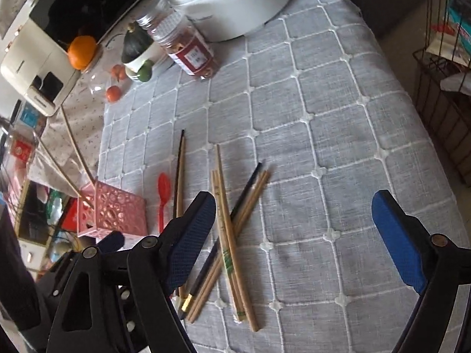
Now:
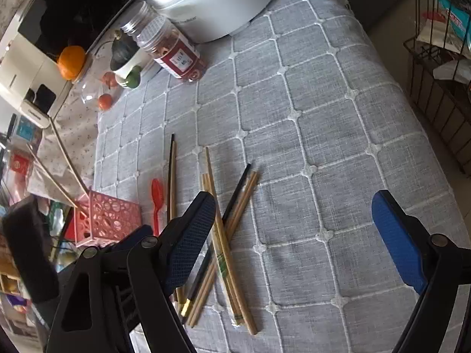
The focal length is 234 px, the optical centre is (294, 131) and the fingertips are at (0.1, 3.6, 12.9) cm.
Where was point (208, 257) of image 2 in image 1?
[214, 253]
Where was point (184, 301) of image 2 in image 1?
[185, 296]
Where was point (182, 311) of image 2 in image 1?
[183, 306]
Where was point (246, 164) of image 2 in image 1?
[257, 163]
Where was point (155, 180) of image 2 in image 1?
[163, 174]
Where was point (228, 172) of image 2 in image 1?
[239, 170]
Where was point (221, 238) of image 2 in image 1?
[228, 235]
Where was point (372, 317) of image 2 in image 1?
[373, 317]
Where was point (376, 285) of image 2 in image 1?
[379, 285]
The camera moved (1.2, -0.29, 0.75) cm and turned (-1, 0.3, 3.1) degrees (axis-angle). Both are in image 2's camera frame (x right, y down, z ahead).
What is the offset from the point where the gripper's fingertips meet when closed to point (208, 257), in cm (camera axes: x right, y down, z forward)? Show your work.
Match in image 1: (214, 253)
Lens distortion: too large to triangulate
Estimated depth ≈ 23.5 cm
Right of the camera ≈ -10.2 cm
Down from the camera ≈ 15.0 cm
Offset = (right, down, depth) - fingertips = (-10.2, 15.0, 23.5) - (0.1, 3.6, 12.9) = (-10.3, 11.4, 10.6) cm
Between the fingers? no
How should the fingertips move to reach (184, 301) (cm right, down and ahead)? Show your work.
Match in image 1: (185, 296)
Lens distortion: too large to triangulate
Estimated depth ≈ 21.4 cm
Right of the camera ≈ -14.1 cm
Down from the camera ≈ 21.7 cm
Offset = (right, down, depth) - fingertips = (-14.1, 21.7, 21.4) - (0.1, 3.6, 12.9) = (-14.2, 18.1, 8.5) cm
Between the fingers? no
